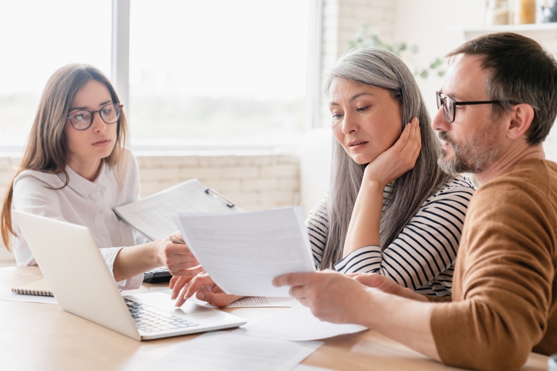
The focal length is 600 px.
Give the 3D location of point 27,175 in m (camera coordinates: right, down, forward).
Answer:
(-0.88, -0.04, 2.09)

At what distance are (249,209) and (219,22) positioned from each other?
1.32 meters

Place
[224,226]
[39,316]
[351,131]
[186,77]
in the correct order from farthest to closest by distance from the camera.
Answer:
[186,77] > [351,131] > [39,316] > [224,226]

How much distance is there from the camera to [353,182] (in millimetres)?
1892

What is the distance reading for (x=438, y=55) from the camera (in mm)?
4551

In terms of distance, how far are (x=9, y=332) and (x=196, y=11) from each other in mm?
3131

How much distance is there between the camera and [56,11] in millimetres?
3432

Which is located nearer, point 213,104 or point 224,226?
point 224,226

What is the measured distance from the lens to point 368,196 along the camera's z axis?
1662mm

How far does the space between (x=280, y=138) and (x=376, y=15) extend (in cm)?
122

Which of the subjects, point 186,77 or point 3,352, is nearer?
point 3,352

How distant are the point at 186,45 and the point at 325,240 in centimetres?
249

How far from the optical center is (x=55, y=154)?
2174 millimetres

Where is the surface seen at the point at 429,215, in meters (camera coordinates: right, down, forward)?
(0.39, 0.08, 1.55)

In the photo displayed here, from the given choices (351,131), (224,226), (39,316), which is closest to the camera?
(224,226)

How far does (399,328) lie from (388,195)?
76cm

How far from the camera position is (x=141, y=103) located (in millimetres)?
3855

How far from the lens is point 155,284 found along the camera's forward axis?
1776 mm

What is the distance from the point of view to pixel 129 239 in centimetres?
233

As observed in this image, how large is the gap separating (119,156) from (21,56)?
4.42 feet

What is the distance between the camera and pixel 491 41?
126 cm

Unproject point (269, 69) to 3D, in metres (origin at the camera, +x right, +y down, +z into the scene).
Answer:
(-0.07, -0.86, 4.43)

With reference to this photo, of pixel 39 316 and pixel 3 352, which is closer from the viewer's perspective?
pixel 3 352
